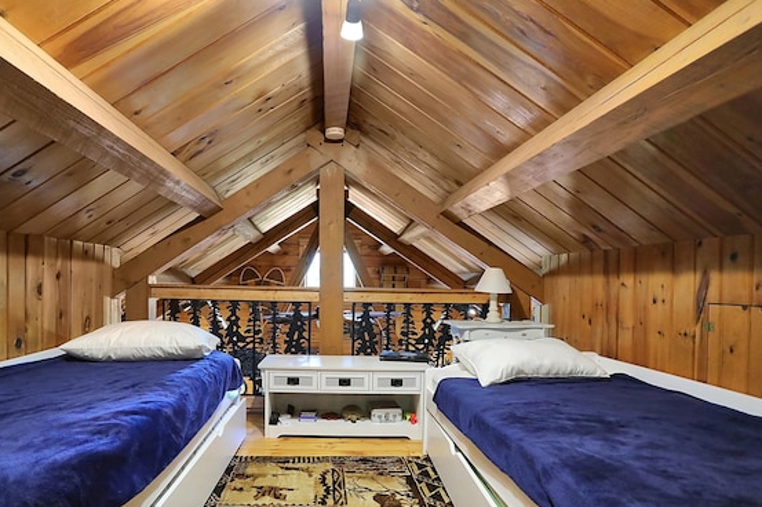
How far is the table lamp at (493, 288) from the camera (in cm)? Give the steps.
Endpoints: (483, 272), (501, 320)
Actual size ≈ 34.7 cm
Size in pixels = sqrt((501 - 483)^2 + (320 - 272)^2) = 51 px
Focal length ≈ 470 px
Depth = focal length * actual size / size in pixels = 470 * 34.7 / 51 = 319.8 cm
